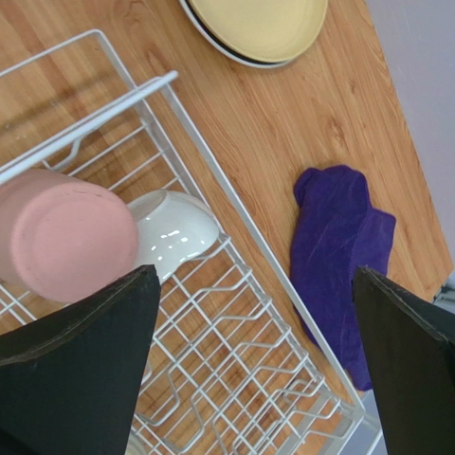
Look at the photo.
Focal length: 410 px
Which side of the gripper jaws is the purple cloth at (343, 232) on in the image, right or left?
right

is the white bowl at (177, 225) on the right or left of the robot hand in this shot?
left

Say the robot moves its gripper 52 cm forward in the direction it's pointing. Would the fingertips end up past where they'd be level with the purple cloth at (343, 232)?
yes

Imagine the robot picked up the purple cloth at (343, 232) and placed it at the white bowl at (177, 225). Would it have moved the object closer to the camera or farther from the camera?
closer

